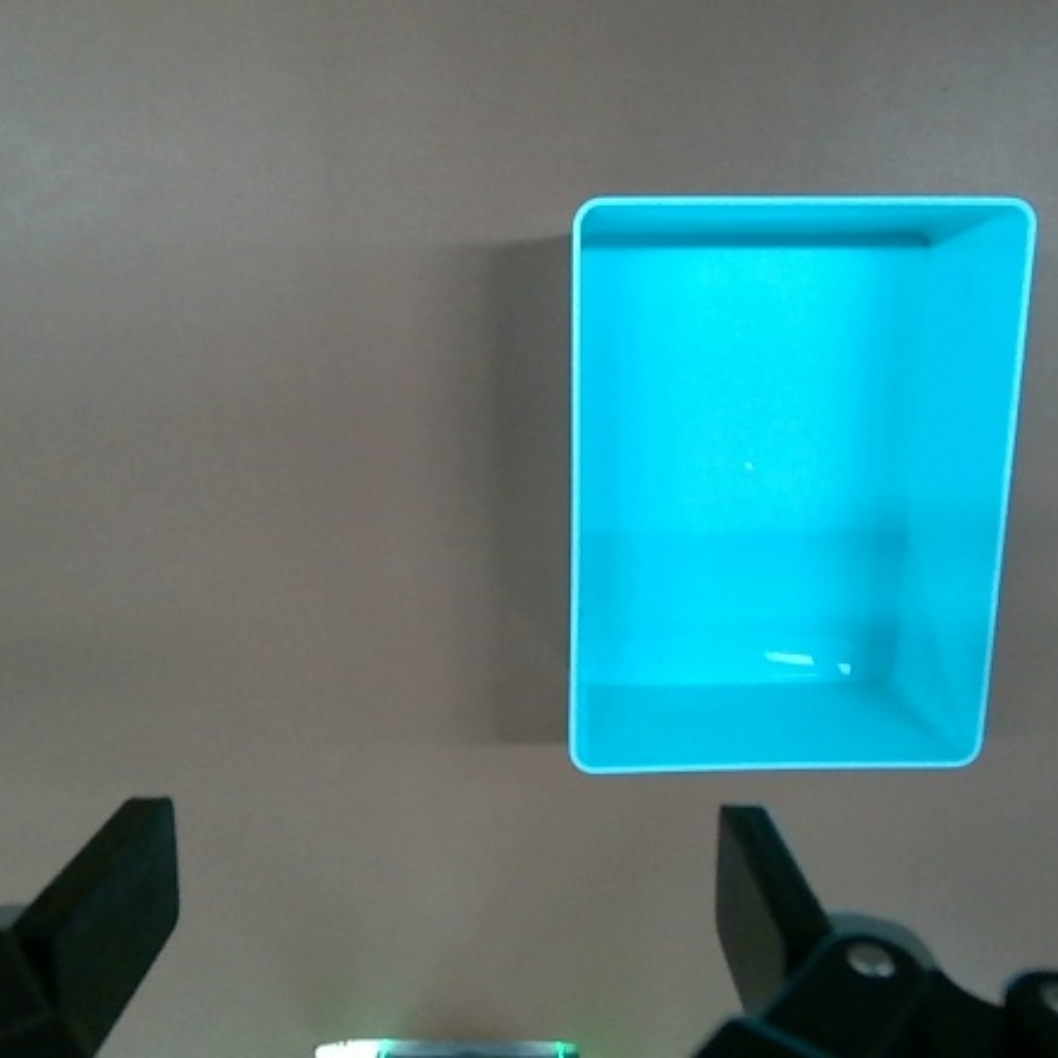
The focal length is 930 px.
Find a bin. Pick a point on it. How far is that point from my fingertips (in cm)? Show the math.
Where the fingertips would meet: at (455, 825), depth ≈ 16.4 cm
Bin: at (784, 488), depth ≈ 59.9 cm
Forward = object depth − fingertip depth = 59.9 − 16.4 = 43.5 cm
Right of the fingertips ≈ 18.4 cm
Down from the fingertips ≈ -6.0 cm
Straight-line distance = √(forward² + right² + down²) = √(43.5² + 18.4² + (-6.0)²) = 47.6 cm
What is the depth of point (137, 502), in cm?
59.3
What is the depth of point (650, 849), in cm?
64.8
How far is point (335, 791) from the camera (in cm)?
63.5
